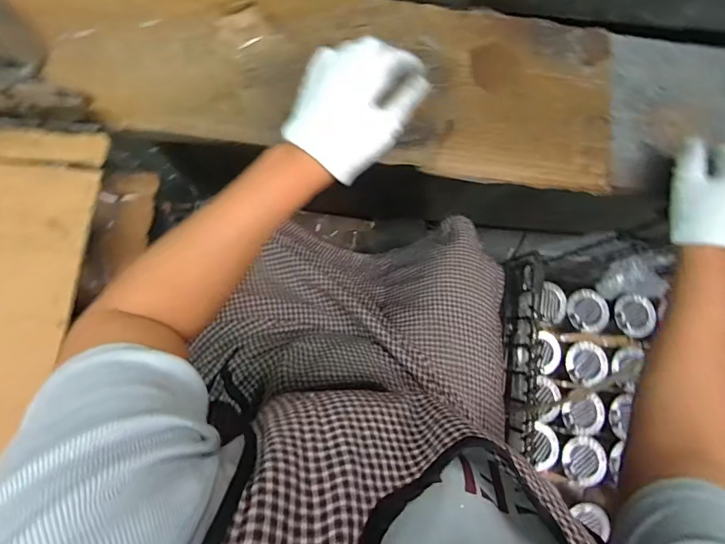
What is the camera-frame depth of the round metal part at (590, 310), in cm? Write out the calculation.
Opposite edges: (588, 288), (588, 333)
True size parallel to the image plane ≈ 9.3 cm
Size in the image = 333 − 288 = 45 px
Focal length ≈ 440 px
Depth = focal length × true size ÷ size in the image = 440 × 9.3 ÷ 45 = 90.9 cm
